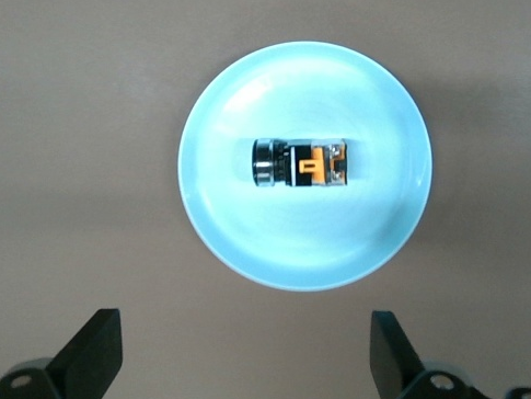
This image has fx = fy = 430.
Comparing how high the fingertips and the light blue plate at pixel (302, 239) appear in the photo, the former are lower.
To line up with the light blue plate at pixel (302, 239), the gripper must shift right.
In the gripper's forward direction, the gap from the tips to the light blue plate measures 17.1 cm.
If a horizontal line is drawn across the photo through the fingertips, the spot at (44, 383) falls below it.
